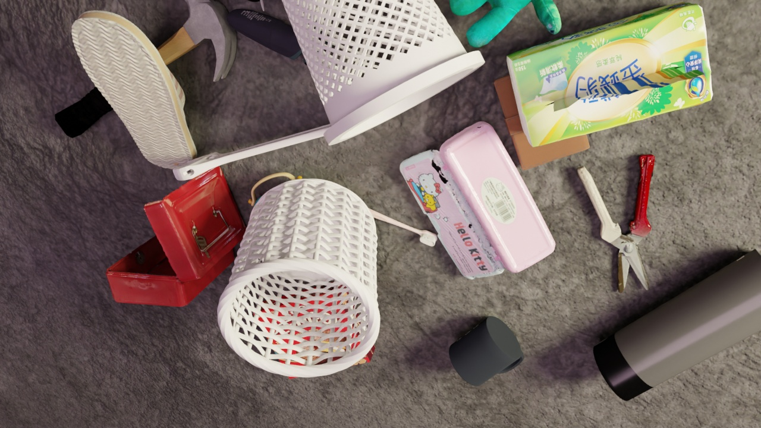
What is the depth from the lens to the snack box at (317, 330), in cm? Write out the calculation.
Edge pixels: (237, 324), (379, 325)
Physical size across the line of sight ≈ 22.8 cm
Size in the image = √((379 - 237)² + (325 - 324)²) = 142 px
Focal length ≈ 550 px
Depth = focal length × physical size / size in the image = 550 × 22.8 / 142 = 88.3 cm
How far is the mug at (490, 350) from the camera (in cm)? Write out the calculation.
Edge pixels: (459, 374), (512, 332)
Physical size across the line of sight ≈ 10.1 cm
Size in the image = √((512 - 459)² + (374 - 332)²) = 68 px
Depth = focal length × physical size / size in the image = 550 × 10.1 / 68 = 81.7 cm
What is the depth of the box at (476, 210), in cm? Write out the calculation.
Edge pixels: (446, 140), (518, 272)
Physical size across the line of sight ≈ 19.8 cm
Size in the image = √((518 - 446)² + (272 - 140)²) = 150 px
Depth = focal length × physical size / size in the image = 550 × 19.8 / 150 = 72.6 cm
